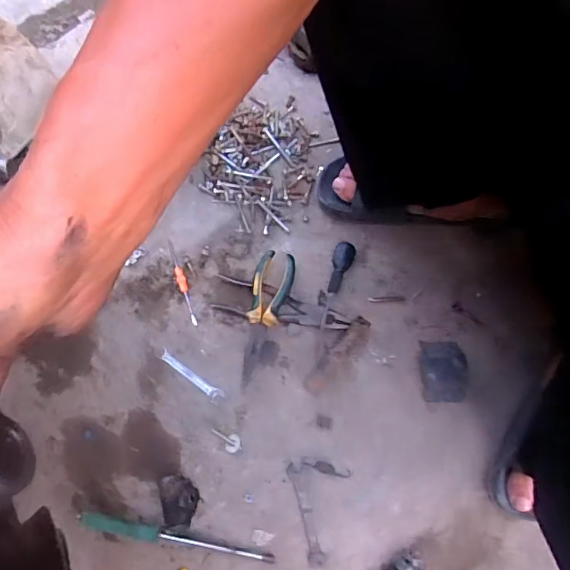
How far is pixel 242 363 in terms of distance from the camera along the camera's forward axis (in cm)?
66.9

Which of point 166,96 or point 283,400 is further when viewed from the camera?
point 283,400

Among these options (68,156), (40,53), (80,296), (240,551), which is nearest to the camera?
(68,156)

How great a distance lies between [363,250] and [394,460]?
0.300m

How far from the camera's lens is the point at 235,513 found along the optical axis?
622mm

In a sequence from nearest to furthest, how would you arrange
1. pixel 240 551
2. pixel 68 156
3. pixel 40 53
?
pixel 68 156 < pixel 240 551 < pixel 40 53

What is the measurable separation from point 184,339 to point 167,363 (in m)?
0.041

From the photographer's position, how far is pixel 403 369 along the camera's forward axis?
26.16 inches

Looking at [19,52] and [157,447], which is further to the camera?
[19,52]

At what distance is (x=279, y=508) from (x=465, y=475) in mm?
255

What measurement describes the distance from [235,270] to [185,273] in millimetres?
73

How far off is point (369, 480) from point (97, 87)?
59.5 cm

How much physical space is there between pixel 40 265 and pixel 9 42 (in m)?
0.763

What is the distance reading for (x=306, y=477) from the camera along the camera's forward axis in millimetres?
629

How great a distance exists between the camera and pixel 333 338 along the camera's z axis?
66.9cm

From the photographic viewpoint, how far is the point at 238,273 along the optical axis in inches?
27.25

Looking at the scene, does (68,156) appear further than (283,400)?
No

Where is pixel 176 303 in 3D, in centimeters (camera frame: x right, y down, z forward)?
(-15.9, 2.7, 68.8)

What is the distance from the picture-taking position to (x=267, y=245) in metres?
0.710

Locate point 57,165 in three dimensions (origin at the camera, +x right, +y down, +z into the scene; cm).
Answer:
(-8.5, -4.5, 17.5)

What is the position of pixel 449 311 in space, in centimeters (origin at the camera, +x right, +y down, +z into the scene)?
(24.2, 3.8, 68.6)

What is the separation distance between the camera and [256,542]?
0.614 meters

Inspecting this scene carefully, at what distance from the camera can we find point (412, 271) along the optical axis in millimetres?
702
